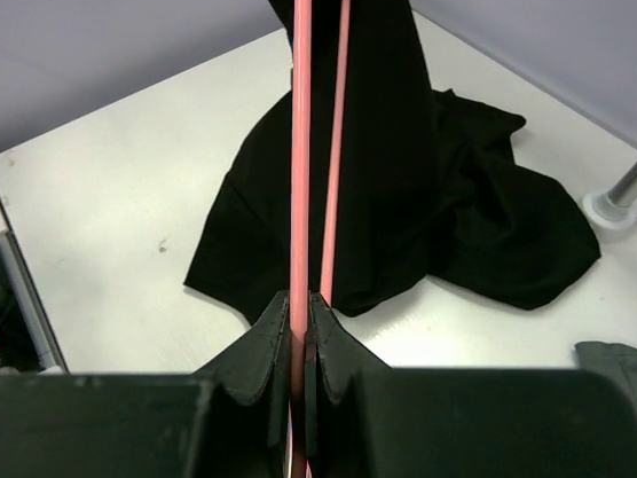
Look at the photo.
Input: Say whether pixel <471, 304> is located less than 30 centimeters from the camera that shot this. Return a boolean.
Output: False
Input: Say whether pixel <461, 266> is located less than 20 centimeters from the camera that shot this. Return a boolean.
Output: False
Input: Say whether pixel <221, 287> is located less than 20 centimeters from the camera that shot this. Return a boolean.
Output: False
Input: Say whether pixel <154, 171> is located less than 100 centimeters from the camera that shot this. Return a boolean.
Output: True
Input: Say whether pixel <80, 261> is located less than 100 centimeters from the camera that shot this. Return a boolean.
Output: True
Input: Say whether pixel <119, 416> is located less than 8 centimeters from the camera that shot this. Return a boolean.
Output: True
